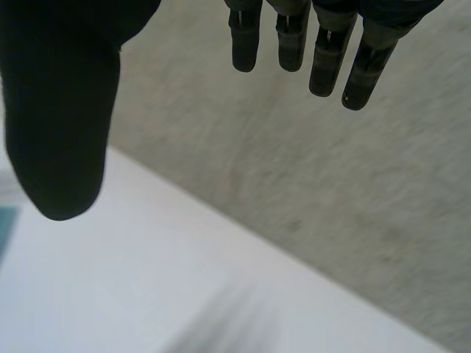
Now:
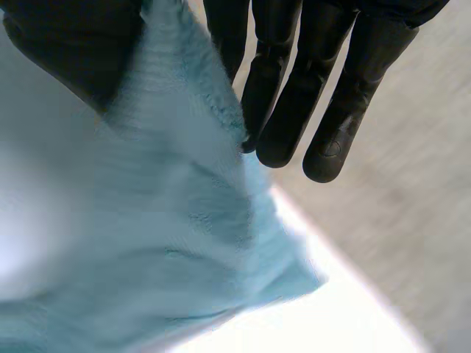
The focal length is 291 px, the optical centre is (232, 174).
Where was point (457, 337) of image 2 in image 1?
out of view
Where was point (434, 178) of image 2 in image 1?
[424, 202]
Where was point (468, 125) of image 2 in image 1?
[434, 151]
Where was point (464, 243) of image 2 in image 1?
out of view
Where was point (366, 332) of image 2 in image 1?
out of view
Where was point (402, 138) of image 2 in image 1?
[384, 175]
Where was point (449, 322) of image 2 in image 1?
out of view
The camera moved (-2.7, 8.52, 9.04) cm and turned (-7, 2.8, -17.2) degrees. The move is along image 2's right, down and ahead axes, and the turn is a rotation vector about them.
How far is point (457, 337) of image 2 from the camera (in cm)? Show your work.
Same point in image 1: out of view, so can't triangulate
Depth by eye ≈ 52.3 cm
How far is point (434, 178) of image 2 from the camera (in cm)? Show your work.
Same point in image 1: (424, 202)
Lens distortion: small
With the camera's turn undone = (424, 202) rotated by (7, -2.8, 17.2) degrees = (391, 218)
Disparity in x = 391 - 434 = -43 px
Pixels from centre = 391 - 232 = 159 px
Depth = (focal length * move right - pixels from centre * move ahead) / disparity = (291 * (-2.7) - 159 * 9.04) / (-43) = (-785.7 - 1437.36) / (-43) = -2223.06 / (-43) = 51.7 cm
